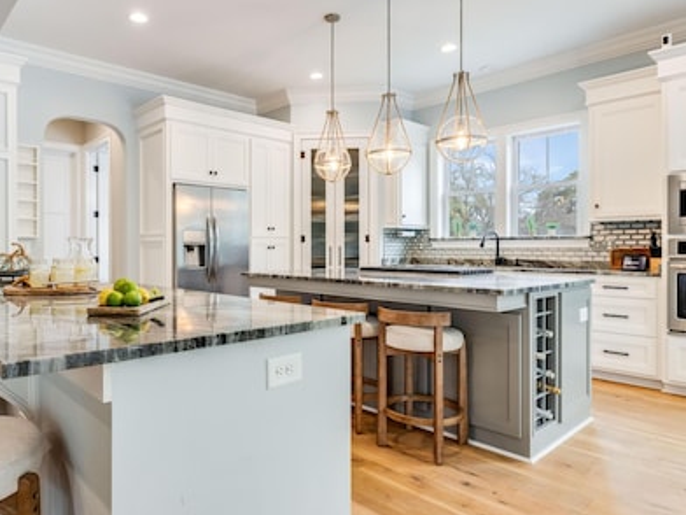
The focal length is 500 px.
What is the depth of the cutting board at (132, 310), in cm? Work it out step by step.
Edges: (86, 311), (169, 303)
Actual span ≈ 25.3 cm
Apparent span = sqrt((169 - 86)^2 + (311 - 303)^2) = 83 px
Distance from the camera = focal length * actual span / apparent span = 500 * 25.3 / 83 = 152.4 cm
